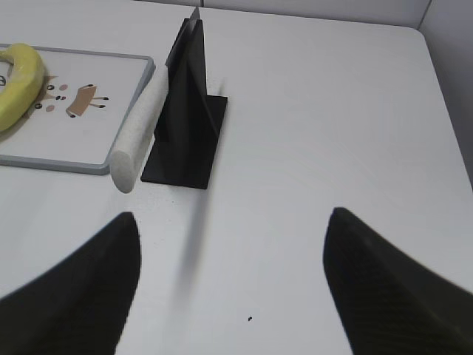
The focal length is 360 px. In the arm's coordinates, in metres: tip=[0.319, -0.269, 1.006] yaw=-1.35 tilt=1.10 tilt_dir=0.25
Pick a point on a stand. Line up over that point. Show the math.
Stand: at (185, 126)
Spot straight below the gripper: below the picture
Gap right in the picture ≈ -0.057 m
Gap up in the picture ≈ 0.228 m
Picture right, in the arm's axes = (cos(yaw), sin(yaw)) = (cos(-1.35), sin(-1.35)) = (0.219, -0.976)
Picture up, in the arm's axes = (-sin(yaw), cos(yaw)) = (0.976, 0.219)
Move = gap right × picture right + gap up × picture up = -0.057 × (0.219, -0.976) + 0.228 × (0.976, 0.219) = (0.210, 0.106) m
New position = tip + move = (0.319, -0.269) + (0.210, 0.106) = (0.529, -0.163) m
Distance to move = √(0.210² + 0.106²) = 0.235 m
Already lined up (within 0.02 m)? 0.235 ≥ 0.02, so no
